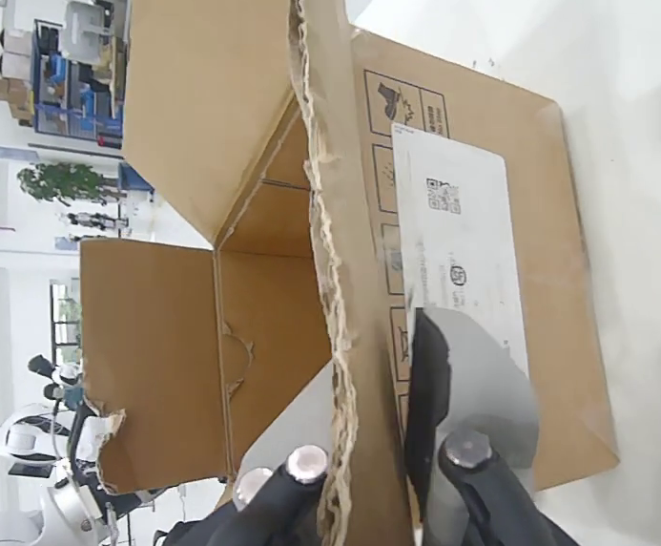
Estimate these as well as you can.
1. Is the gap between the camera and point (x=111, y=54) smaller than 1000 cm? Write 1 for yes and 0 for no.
1
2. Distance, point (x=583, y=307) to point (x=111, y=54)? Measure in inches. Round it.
217 in
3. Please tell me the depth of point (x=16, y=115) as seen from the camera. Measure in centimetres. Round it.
535 cm
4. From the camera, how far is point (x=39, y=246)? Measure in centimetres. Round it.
636 cm
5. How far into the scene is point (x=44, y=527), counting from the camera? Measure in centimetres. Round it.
43 cm
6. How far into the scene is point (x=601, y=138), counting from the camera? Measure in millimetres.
263 mm
